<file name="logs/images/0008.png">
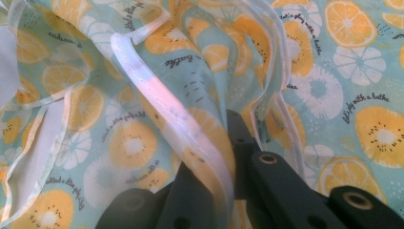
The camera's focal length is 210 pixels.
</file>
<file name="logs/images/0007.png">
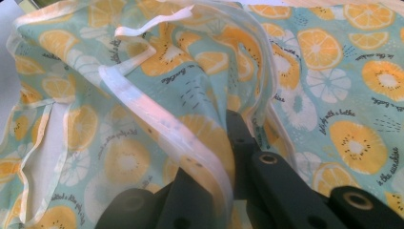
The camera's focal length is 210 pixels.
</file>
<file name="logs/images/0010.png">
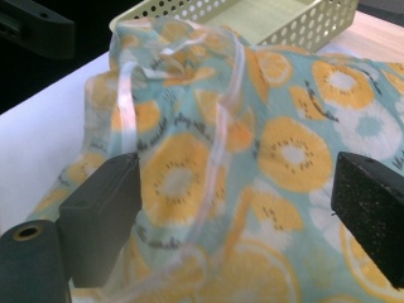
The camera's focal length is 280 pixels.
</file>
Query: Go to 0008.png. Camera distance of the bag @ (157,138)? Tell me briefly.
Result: Depth: 187 mm.
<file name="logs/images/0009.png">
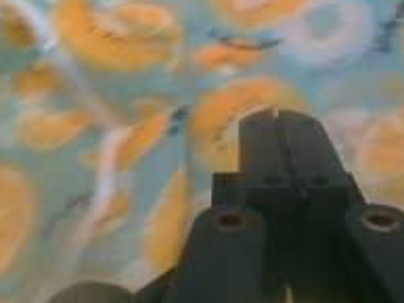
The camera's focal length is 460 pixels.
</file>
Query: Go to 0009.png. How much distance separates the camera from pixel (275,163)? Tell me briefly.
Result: That's 84 mm.
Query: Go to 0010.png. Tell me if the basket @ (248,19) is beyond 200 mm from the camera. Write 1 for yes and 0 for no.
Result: 1
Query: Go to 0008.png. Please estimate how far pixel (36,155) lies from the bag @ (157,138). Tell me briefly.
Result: roughly 125 mm
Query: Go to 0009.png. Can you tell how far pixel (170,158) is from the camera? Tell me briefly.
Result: Depth: 164 mm.
